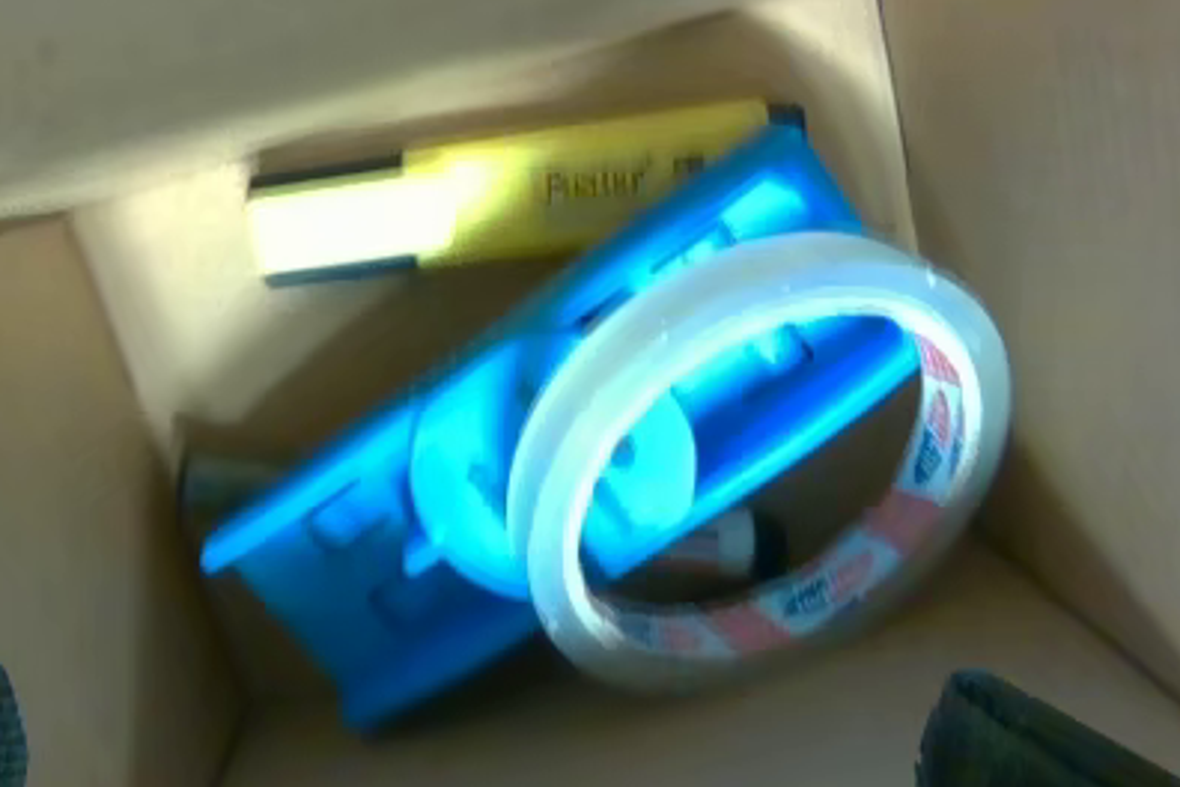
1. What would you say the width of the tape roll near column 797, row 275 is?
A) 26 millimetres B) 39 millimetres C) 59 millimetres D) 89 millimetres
D
